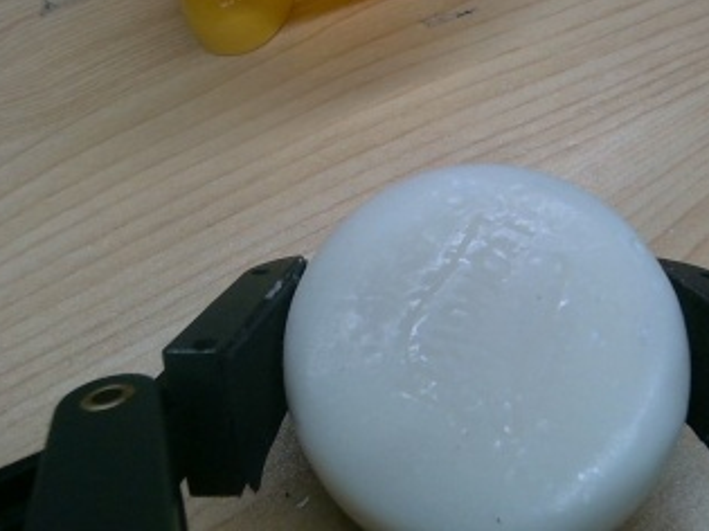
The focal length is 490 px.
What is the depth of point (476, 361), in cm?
7.0
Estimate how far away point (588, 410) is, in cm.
6.7
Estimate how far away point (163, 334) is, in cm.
11.1
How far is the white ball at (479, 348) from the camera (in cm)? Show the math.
Actual size ≈ 6.0 cm
Opposite edges: (286, 348), (685, 348)
Size in pixels = 685 - 286 = 399 px
Depth = focal length · actual size / size in pixels = 490 · 6.0 / 399 = 7.4 cm
